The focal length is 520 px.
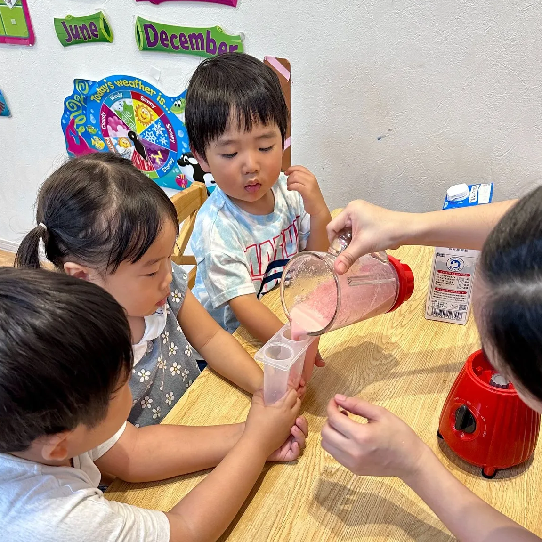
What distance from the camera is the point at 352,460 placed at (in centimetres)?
59

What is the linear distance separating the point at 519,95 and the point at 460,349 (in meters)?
0.63

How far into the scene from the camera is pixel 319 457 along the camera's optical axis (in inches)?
27.1

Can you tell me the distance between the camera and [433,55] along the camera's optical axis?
119 cm

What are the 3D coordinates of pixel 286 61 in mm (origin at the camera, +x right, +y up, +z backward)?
(41, 546, -1364)

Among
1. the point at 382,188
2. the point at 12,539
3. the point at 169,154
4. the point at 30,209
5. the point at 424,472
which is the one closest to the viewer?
the point at 12,539

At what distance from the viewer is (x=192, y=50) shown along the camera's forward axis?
149cm

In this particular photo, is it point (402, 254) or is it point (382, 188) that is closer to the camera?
point (402, 254)

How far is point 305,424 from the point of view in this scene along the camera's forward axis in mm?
714

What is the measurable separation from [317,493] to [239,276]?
488 millimetres

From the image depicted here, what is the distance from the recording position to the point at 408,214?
82 cm

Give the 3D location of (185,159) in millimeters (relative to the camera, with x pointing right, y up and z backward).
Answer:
(-280, 364, -1703)

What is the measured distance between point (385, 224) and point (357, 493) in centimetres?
39

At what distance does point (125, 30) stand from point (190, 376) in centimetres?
111

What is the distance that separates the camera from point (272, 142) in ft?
3.56

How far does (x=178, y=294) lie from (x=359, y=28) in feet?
2.55

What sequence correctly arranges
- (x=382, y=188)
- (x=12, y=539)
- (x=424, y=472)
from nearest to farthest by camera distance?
(x=12, y=539) < (x=424, y=472) < (x=382, y=188)

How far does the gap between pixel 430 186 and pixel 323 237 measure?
1.10 feet

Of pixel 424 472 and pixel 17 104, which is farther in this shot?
pixel 17 104

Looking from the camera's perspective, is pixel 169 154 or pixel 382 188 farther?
pixel 169 154

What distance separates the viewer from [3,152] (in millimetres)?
2105

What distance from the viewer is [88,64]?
66.4 inches

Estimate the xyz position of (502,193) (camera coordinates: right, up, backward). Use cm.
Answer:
(56, 19, -127)
